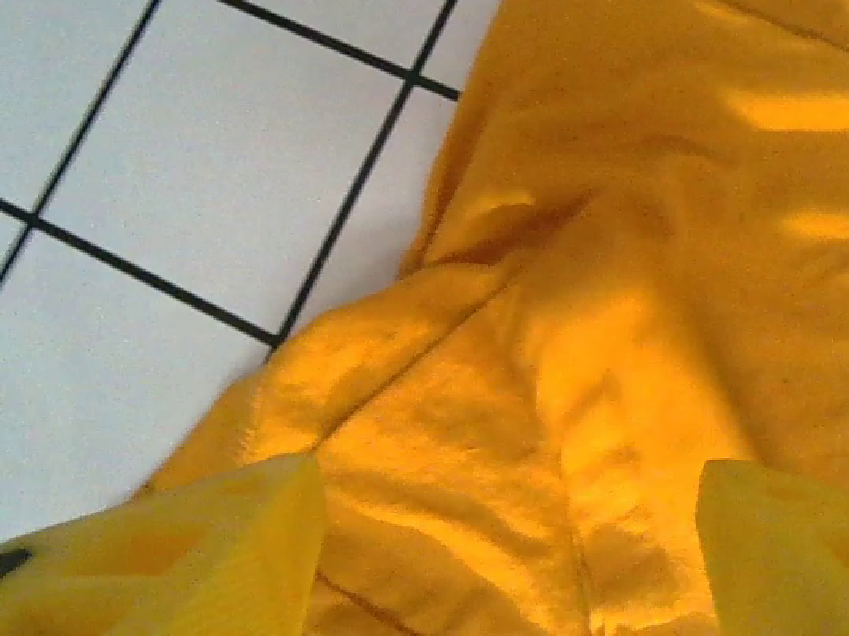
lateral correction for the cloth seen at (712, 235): right
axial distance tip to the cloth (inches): 4
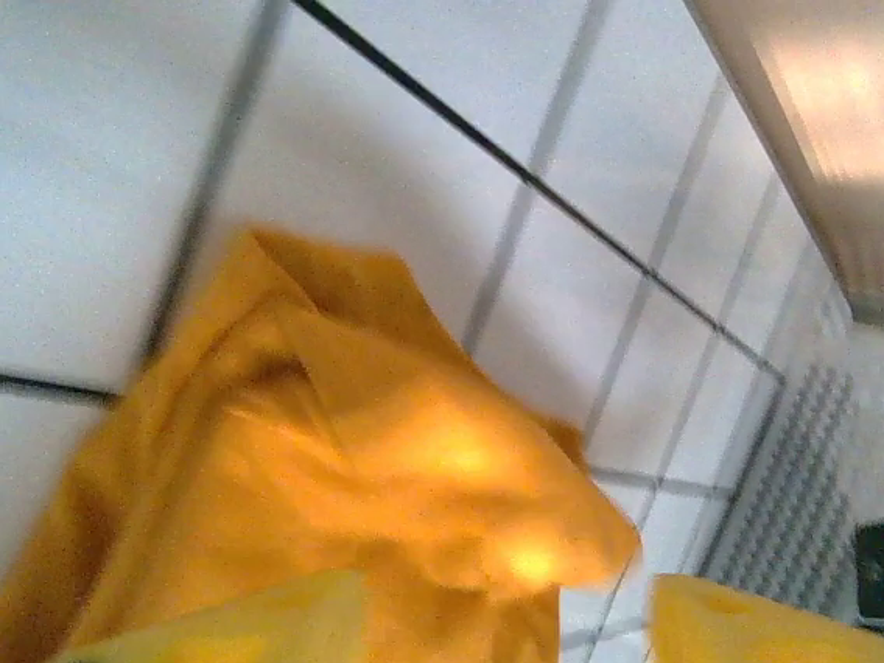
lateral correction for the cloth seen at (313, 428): left
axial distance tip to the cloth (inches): 3
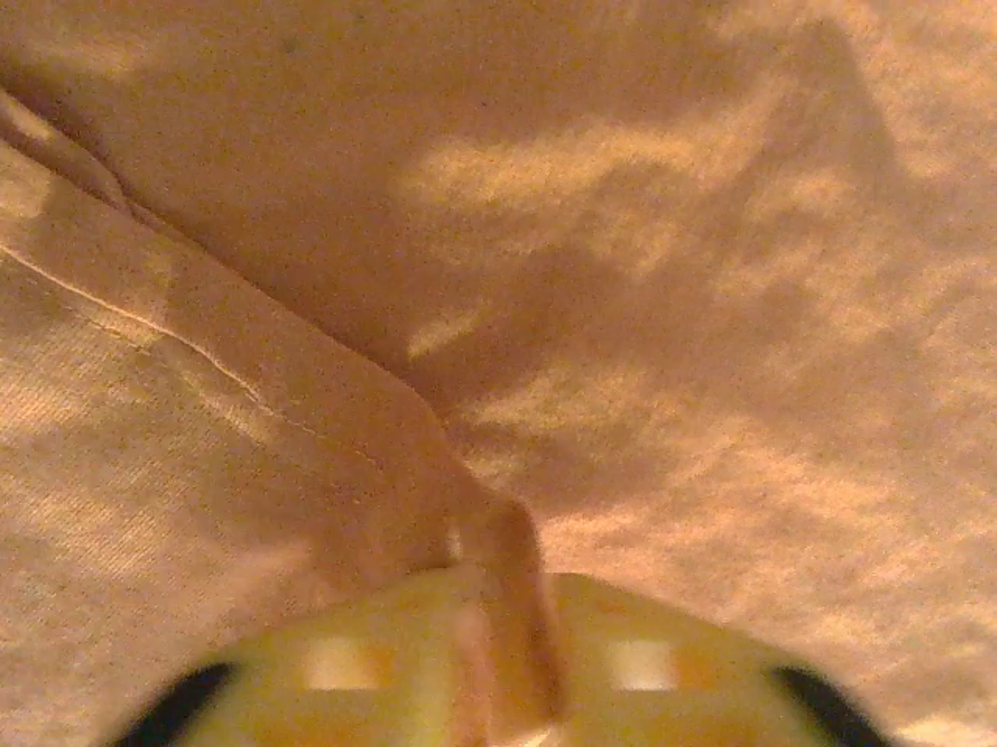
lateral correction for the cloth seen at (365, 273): left
